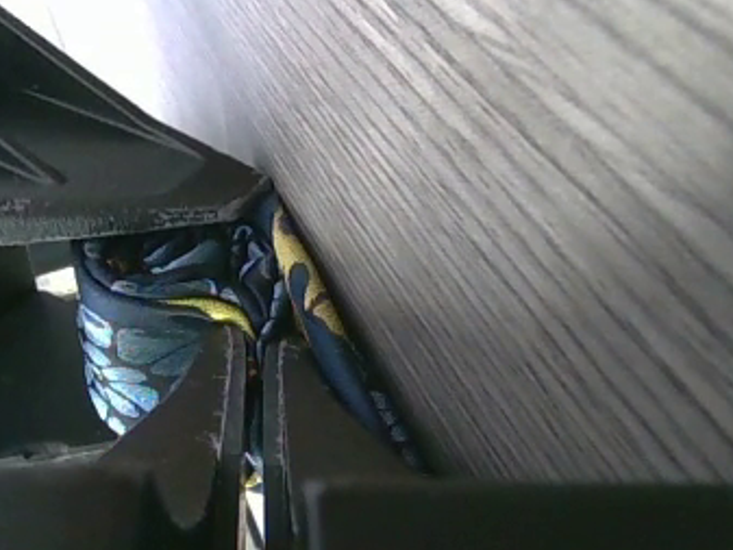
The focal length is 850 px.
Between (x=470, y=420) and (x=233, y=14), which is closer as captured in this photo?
(x=470, y=420)

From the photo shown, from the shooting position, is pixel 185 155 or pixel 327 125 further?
pixel 185 155

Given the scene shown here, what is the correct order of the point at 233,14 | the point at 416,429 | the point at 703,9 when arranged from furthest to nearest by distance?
the point at 233,14, the point at 416,429, the point at 703,9

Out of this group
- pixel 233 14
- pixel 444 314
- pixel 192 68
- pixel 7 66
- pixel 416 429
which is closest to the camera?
pixel 444 314

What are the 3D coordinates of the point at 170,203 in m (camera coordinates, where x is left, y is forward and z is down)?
(0.033, 0.140, -0.012)

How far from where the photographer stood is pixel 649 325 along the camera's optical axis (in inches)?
2.53

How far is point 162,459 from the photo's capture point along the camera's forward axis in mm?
85

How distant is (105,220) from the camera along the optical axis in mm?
137

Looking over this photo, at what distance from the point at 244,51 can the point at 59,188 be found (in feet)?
0.13

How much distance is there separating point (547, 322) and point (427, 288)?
0.083 ft

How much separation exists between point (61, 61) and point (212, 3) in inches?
1.36

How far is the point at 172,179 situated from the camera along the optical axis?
0.15 m

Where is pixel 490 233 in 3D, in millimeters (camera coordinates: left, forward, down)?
(-12, 83, -4)

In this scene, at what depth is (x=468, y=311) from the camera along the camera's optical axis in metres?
0.09

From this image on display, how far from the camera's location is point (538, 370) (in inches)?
3.25

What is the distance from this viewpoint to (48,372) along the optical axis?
19.1 centimetres

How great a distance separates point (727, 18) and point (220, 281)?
0.361 ft

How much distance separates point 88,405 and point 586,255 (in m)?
0.14

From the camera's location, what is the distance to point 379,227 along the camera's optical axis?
0.11m

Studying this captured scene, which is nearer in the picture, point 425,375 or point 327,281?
point 425,375

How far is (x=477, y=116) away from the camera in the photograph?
0.08 m

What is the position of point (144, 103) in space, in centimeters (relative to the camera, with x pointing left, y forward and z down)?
(7.5, 28.0, -5.8)
